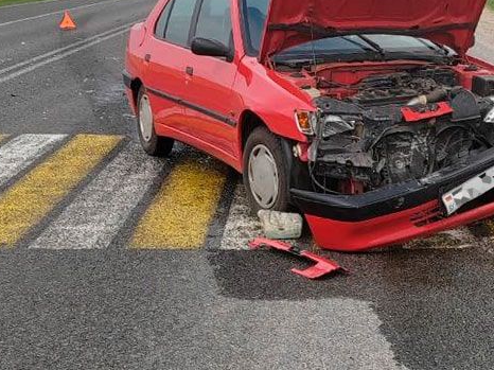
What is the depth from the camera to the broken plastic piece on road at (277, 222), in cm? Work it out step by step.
Edge pixels: (259, 223), (303, 227)
True size across the view ~ 26.3 cm
Size in pixels = sqrt((303 - 259)**2 + (227 - 223)**2) = 44 px
Focal length ~ 860 px
Distance from the camera = focal length * true size / size in pixels = 860 * 26.3 / 44 = 514.0 cm
